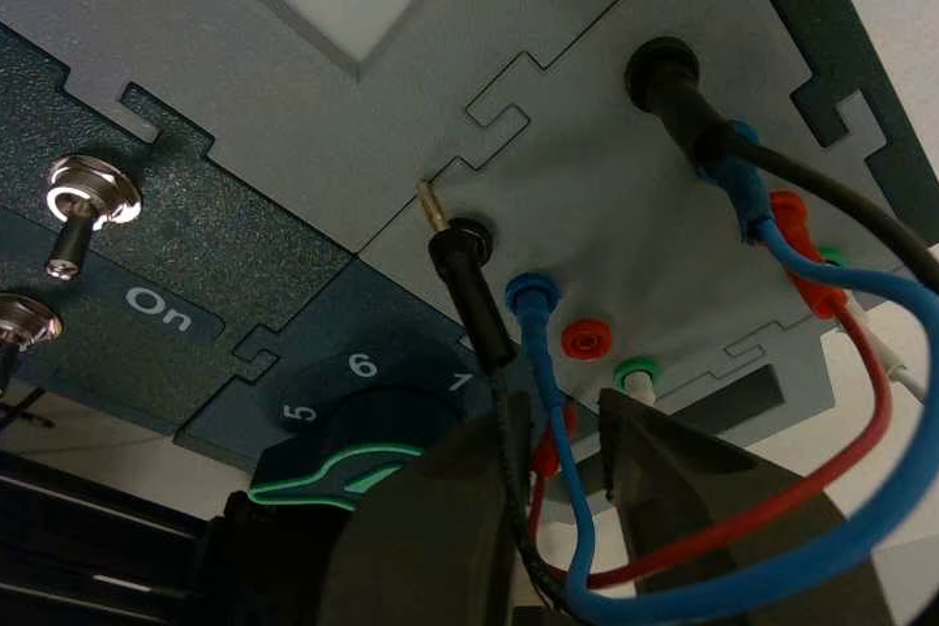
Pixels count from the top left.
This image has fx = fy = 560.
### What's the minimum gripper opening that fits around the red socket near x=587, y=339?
Approx. 1.4 cm

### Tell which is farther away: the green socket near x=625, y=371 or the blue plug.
The green socket

